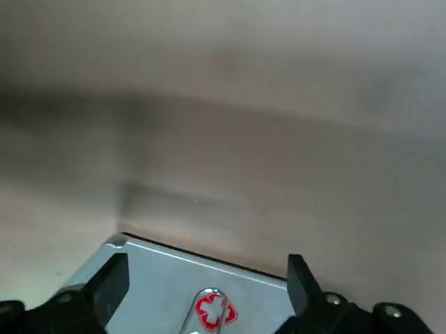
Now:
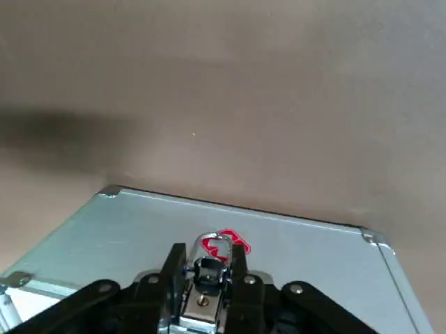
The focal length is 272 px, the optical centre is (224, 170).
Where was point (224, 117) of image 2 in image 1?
[226, 190]
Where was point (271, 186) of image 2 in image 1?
[266, 252]
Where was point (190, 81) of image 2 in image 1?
[197, 157]
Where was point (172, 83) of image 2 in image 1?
[180, 156]
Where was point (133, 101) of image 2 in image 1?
[144, 166]
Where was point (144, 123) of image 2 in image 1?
[153, 185]
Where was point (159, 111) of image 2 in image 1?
[167, 177]
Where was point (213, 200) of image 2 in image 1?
[212, 257]
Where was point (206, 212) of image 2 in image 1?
[204, 271]
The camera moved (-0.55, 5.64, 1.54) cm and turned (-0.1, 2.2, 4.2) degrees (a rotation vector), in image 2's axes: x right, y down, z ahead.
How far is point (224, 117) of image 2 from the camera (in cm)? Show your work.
In image 1: (226, 190)
Lens distortion: small
Without the rotation = (226, 190) rotated by (0.1, -2.2, -4.2) degrees = (217, 190)
Disparity in y = 190 - 117 = 73 px
Pixels from centre = 190 - 170 = 20 px
Depth = (focal length · move down - pixels from centre · move ahead) / disparity = (272 · 5.64 - 20 · 1.54) / 73 = (1534.08 - 30.8) / 73 = 1503.28 / 73 = 20.6 cm
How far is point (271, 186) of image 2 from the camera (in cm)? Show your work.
In image 1: (266, 252)
Lens distortion: small
Without the rotation = (266, 252) rotated by (0.1, -2.2, -4.2) degrees = (261, 248)
Disparity in y = 248 - 186 = 62 px
Pixels from centre = 248 - 170 = 78 px
Depth = (focal length · move down - pixels from centre · move ahead) / disparity = (272 · 5.64 - 78 · 1.54) / 62 = (1534.08 - 120.12) / 62 = 1413.96 / 62 = 22.8 cm
